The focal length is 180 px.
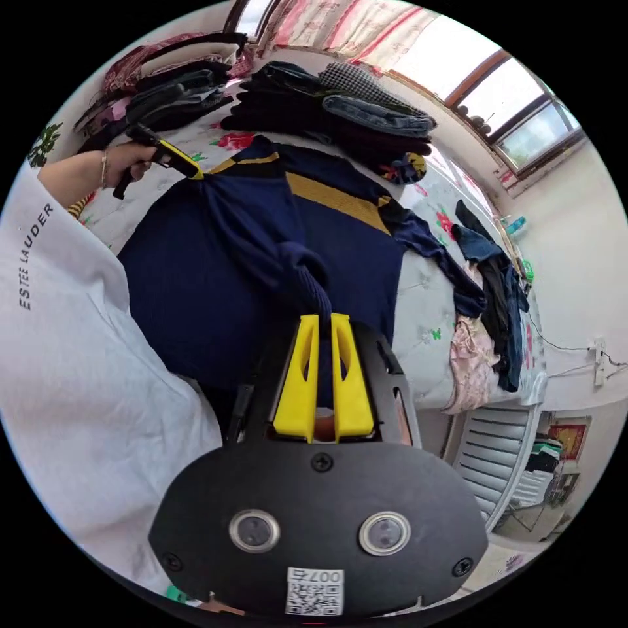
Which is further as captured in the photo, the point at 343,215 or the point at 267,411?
the point at 343,215

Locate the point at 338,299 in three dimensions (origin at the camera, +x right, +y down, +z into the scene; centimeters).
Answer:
(4.3, -3.5, 30.8)

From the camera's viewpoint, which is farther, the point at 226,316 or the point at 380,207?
the point at 380,207

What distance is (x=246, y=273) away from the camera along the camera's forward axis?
10.41 inches

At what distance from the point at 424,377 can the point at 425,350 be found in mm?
58

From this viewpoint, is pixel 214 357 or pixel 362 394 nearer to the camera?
pixel 362 394

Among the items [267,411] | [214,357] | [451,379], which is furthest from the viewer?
[451,379]

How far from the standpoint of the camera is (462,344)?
0.346m

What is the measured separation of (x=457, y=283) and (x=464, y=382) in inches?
10.63

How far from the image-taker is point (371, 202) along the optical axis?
14.96 inches

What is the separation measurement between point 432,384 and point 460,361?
0.109m

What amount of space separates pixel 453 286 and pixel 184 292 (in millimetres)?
621

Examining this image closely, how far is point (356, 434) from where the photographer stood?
5.8 centimetres

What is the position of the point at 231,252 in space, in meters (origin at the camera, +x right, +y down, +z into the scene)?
(-0.130, -0.107, 0.261)

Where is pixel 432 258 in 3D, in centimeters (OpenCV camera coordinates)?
(32.2, -16.6, 41.5)

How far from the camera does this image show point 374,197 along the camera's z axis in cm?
37.6

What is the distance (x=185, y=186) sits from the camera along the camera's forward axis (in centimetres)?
25.5

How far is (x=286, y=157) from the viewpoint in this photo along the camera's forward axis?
1.114ft

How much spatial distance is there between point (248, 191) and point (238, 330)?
0.261 m

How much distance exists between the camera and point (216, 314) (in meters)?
0.245

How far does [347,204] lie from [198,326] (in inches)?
15.18

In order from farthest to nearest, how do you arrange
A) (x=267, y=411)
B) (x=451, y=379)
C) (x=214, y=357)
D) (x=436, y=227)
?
(x=436, y=227)
(x=451, y=379)
(x=214, y=357)
(x=267, y=411)

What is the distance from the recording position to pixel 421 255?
39.9cm
